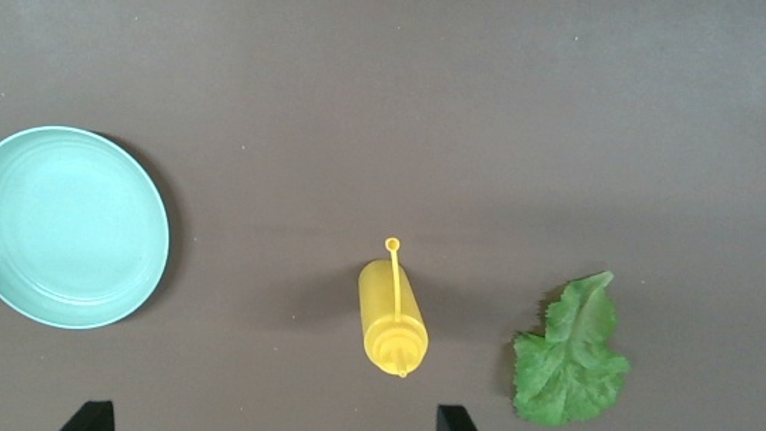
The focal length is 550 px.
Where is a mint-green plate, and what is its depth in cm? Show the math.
Pixel: (65, 223)
Edge pixels: (65, 128), (65, 328)
Apparent span = 328 − 128 = 200 px
Real span ≈ 19.7 cm
Distance from the camera = focal length × real span ÷ apparent span = 550 × 19.7 ÷ 200 = 54.2 cm
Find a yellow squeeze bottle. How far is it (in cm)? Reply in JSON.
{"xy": [395, 339], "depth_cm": 39.3}
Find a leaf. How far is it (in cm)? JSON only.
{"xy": [569, 377], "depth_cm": 55.0}
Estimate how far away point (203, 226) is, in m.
0.537
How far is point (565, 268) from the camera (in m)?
0.534
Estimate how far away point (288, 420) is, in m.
0.583
